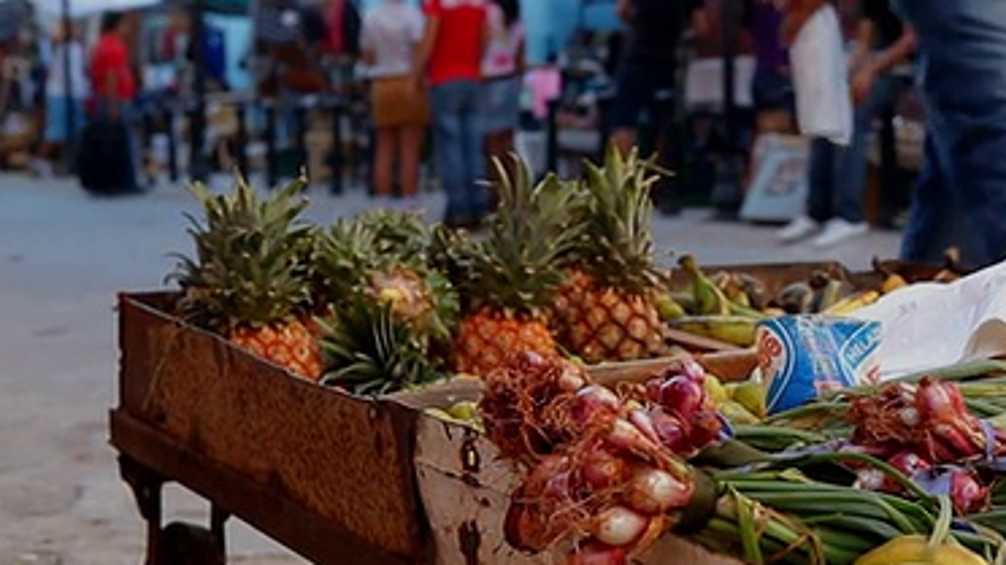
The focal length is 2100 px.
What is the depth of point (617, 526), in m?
2.074
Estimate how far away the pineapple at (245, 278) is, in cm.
396.7
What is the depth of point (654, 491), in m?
2.105
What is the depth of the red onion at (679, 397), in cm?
242.6
